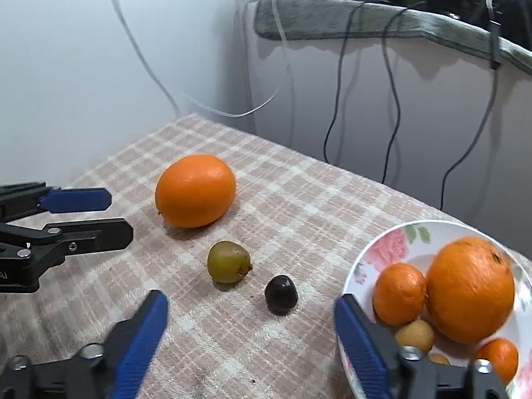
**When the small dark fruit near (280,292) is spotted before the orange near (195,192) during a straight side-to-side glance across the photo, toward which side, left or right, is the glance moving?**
left

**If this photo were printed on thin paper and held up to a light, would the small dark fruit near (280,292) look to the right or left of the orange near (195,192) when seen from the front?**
right

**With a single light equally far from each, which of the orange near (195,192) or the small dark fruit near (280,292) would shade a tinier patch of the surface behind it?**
the small dark fruit

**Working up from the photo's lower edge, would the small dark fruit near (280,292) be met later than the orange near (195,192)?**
no

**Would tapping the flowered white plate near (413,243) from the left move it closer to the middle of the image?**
no

